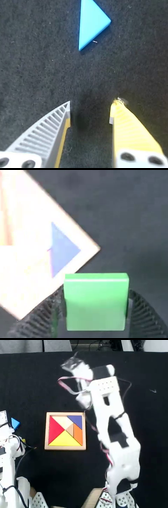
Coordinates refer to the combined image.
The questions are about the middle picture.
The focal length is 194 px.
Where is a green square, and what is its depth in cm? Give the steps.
Pixel: (96, 300)
Opposite edges: (65, 301), (127, 301)
Size in pixels = 127 - 65 = 62 px
Actual size ≈ 3.9 cm
Distance from the camera = focal length * actual size / size in pixels = 194 * 3.9 / 62 = 12.2 cm
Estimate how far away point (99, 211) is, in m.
0.193
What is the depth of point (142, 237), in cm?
20.4
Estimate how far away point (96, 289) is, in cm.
12.1
